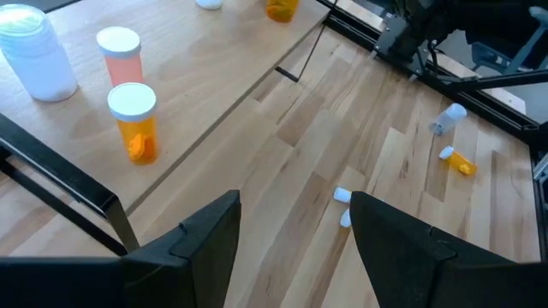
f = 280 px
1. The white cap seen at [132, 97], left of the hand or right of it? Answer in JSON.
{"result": "left"}
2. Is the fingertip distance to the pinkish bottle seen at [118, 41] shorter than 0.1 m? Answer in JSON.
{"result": false}
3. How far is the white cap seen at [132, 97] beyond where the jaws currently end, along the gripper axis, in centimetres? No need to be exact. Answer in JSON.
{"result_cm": 7}
